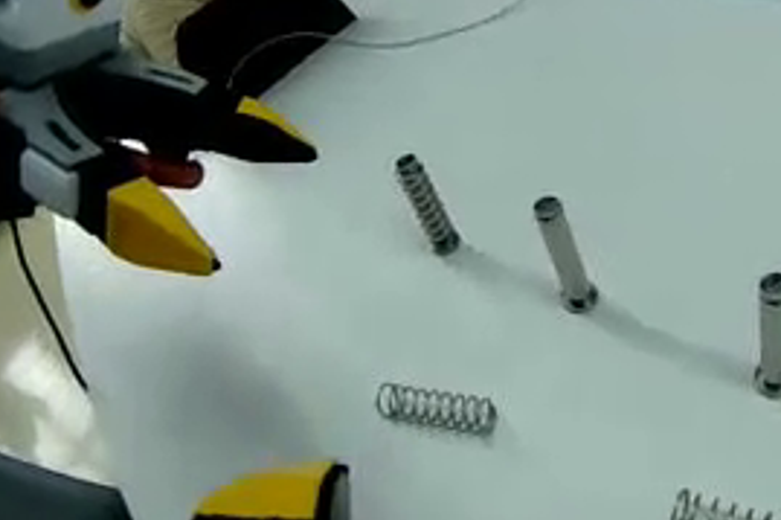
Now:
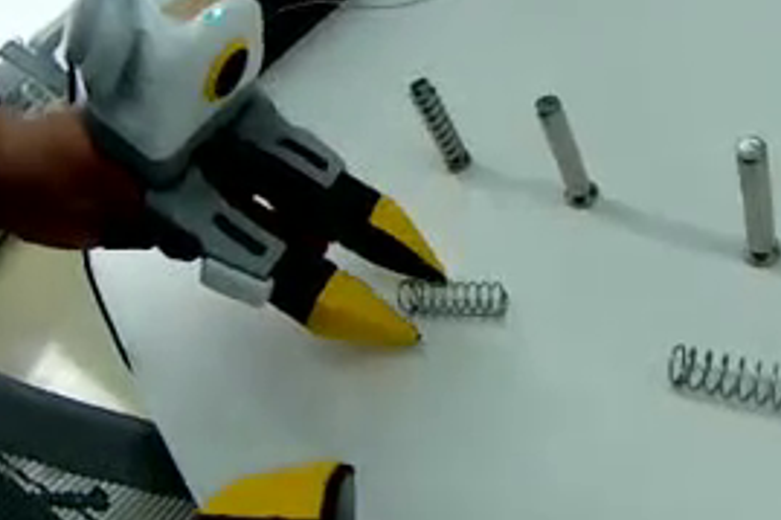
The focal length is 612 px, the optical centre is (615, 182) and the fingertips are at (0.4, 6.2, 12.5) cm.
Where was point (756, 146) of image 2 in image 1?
out of view
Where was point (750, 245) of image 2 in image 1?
[762, 373]
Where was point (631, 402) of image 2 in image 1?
out of view
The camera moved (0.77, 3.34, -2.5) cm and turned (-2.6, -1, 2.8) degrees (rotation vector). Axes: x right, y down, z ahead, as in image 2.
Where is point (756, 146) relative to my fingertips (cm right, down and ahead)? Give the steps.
Match in image 1: out of view, so can't triangulate
Depth ~ 21.1 cm
Right of the camera = (x - centre x) * depth / focal length = (756 - 615) * 21.1 / 612 = 4.9 cm
Down from the camera = (y - centre y) * depth / focal length = (146 - 182) * 21.1 / 612 = -1.2 cm
From the fingertips = (right, down, depth) - fingertips = (4.9, -1.2, 21.1) - (0.4, 6.2, 12.5) = (4.5, -7.4, 8.6) cm
Would closing now pinch that exact spot? no
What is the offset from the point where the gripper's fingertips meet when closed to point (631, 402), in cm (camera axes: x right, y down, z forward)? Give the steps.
Match in image 1: out of view, so can't triangulate
Depth ~ 21.1 cm
Right of the camera ~ 0.6 cm
Down from the camera ~ 7.9 cm
From the fingertips = (right, down, depth) - fingertips = (0.6, 7.9, 21.1) - (0.4, 6.2, 12.5) = (0.2, 1.7, 8.6) cm
Would closing now pinch that exact spot? no
